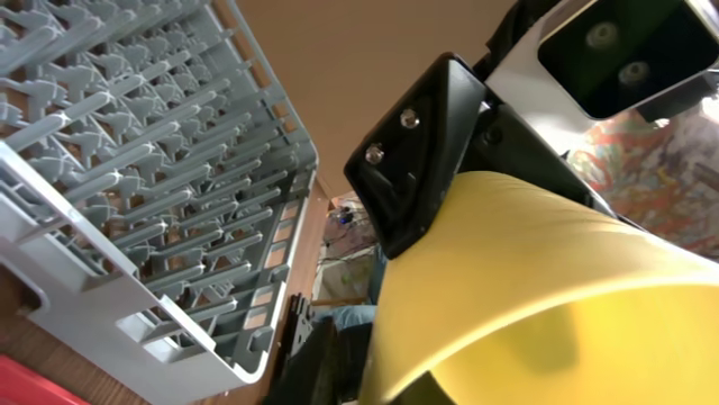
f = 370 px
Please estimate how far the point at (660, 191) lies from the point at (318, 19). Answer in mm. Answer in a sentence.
A string stretched from the point at (660, 191) to the point at (318, 19) would measure 2914mm.
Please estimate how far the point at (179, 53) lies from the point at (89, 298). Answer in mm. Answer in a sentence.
A string stretched from the point at (179, 53) to the point at (89, 298) would measure 360mm.
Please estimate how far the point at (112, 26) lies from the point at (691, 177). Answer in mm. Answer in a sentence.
A string stretched from the point at (112, 26) to the point at (691, 177) would measure 3262mm.
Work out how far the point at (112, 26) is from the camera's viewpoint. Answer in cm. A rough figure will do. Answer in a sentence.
From where the picture was taken, the point at (112, 26) is about 39cm away.
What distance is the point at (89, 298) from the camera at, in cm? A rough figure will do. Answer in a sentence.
From the lens, the point at (89, 298) is about 26cm away.
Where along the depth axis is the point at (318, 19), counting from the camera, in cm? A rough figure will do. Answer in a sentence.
Looking through the camera, the point at (318, 19) is about 61cm away.
